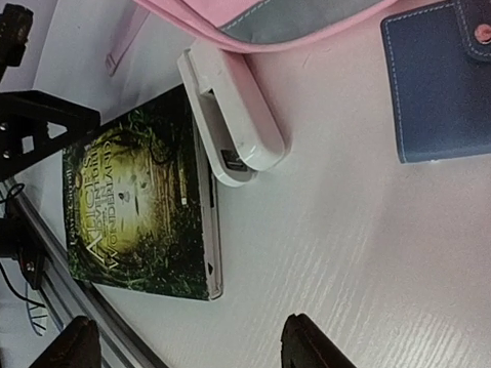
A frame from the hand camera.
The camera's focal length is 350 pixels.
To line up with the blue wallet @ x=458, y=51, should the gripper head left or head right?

Right.

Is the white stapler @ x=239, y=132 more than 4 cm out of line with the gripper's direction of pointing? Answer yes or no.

No.

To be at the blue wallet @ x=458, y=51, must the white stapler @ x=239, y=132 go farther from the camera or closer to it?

Closer.

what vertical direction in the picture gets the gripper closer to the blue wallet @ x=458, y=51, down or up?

Up.

